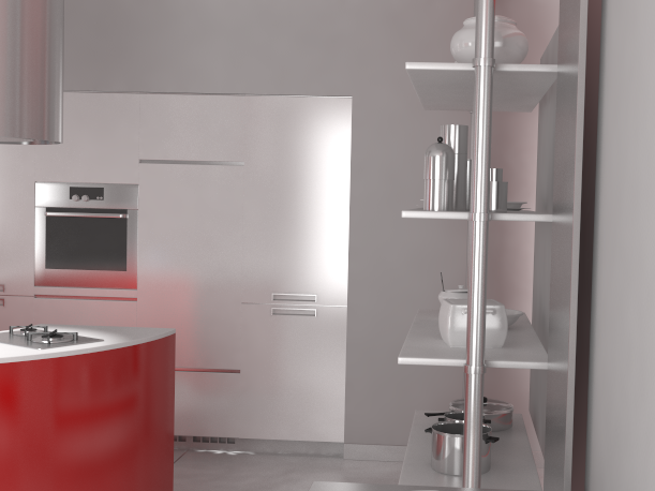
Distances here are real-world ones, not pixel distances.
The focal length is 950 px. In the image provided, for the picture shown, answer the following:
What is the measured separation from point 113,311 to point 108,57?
1.43 meters

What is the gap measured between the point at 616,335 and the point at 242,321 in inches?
136

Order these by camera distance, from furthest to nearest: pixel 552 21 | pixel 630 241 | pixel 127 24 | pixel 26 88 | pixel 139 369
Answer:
pixel 127 24, pixel 552 21, pixel 139 369, pixel 26 88, pixel 630 241

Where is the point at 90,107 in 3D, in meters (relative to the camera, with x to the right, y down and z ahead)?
(-1.33, -0.78, 5.50)

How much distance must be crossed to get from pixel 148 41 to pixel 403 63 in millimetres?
1439

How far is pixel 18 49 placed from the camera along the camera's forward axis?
3426 mm

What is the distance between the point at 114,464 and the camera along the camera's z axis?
382 cm

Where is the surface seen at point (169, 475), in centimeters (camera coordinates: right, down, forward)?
(-68, 100, 422)

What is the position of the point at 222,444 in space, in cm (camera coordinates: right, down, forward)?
(-60, 114, 553)

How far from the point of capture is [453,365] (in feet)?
10.7

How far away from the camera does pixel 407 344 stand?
358 centimetres

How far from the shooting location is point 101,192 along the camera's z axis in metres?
5.51

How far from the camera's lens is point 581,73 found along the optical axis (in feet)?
8.20

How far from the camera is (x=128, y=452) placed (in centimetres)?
389

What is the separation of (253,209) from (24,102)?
6.78 ft

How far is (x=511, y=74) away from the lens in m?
3.28

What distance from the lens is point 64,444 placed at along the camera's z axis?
362 cm

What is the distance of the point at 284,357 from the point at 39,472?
2.03m

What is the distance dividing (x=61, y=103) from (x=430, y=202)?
144cm

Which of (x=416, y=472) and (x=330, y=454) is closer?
(x=416, y=472)

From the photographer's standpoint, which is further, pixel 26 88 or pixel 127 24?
pixel 127 24

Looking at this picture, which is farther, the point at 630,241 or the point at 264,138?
the point at 264,138

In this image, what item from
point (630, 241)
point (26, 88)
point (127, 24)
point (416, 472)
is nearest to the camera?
point (630, 241)
